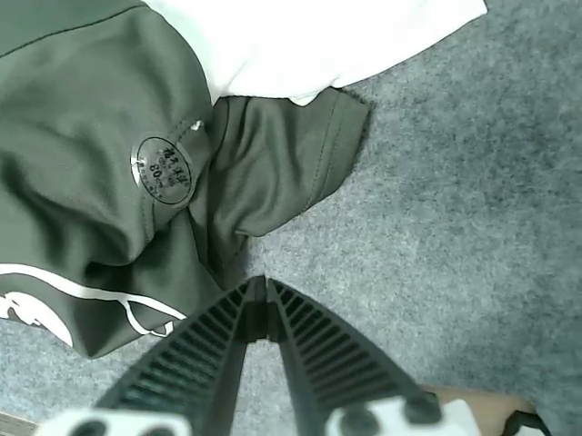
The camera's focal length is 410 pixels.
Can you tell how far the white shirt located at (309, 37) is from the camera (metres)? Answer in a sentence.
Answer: I'd estimate 0.197 meters.
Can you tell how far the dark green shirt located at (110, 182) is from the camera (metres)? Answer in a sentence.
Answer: I'd estimate 0.182 meters.
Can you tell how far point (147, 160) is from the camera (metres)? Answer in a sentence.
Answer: I'd estimate 0.180 meters.
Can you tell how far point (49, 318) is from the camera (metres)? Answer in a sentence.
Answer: I'd estimate 0.180 meters.
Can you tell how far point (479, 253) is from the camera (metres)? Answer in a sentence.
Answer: I'd estimate 0.214 meters.
